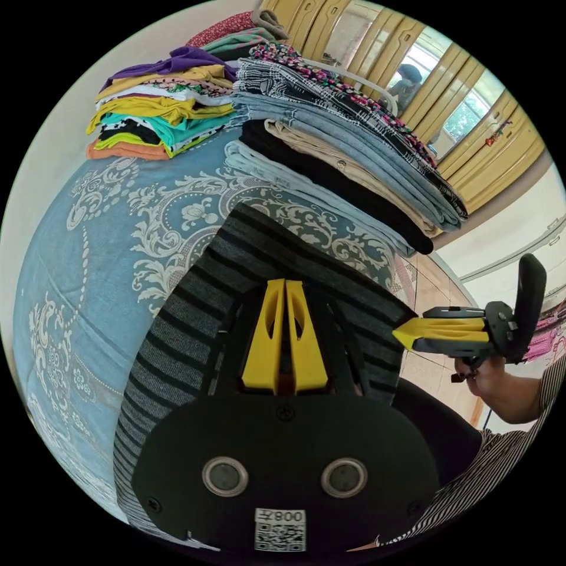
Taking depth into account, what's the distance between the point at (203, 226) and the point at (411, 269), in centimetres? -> The distance is about 140.5 centimetres.
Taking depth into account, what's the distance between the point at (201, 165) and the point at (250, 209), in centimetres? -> The distance is about 17.7 centimetres.
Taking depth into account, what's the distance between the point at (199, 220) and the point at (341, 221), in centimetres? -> The distance is about 22.8 centimetres.
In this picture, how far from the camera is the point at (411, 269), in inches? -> Maybe 42.3 inches.
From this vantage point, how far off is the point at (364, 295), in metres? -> Roughly 0.201 metres from the viewpoint.
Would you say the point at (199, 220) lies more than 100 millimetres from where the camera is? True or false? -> true
